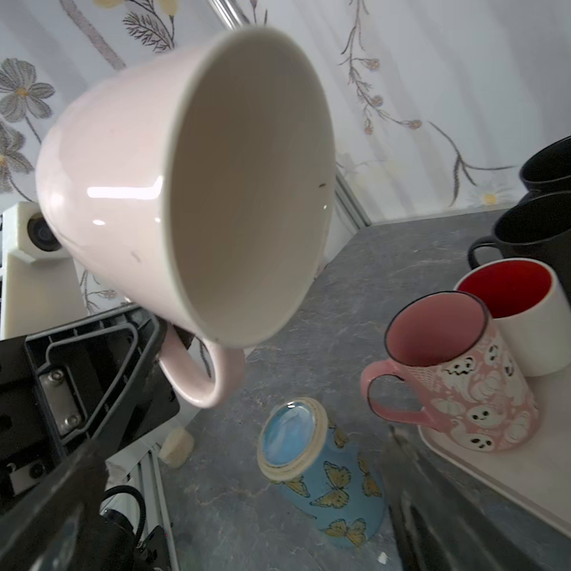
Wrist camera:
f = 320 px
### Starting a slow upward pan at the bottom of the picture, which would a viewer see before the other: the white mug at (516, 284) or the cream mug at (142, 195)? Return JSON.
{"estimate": "the white mug"}

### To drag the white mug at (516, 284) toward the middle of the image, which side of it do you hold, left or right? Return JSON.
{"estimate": "left"}

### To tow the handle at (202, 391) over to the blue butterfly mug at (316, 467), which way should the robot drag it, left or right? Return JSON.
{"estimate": "right"}

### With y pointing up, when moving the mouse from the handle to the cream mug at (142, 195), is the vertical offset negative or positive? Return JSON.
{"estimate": "positive"}

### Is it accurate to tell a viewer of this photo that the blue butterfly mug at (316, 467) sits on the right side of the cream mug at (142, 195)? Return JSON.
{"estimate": "yes"}

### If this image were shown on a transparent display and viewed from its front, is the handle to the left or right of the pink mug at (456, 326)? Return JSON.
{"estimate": "left"}

